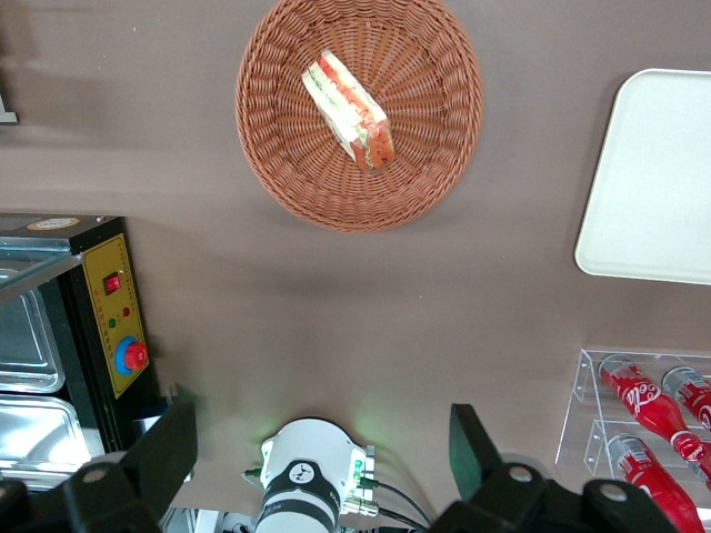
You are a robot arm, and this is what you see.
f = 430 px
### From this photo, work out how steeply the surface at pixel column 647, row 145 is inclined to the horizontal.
0 degrees

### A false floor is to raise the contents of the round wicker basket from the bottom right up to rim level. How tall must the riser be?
4.4 cm

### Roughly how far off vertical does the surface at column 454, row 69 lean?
32 degrees

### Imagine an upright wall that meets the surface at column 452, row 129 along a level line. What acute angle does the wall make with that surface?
34 degrees

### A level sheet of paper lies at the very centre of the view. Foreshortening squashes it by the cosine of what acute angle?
22 degrees

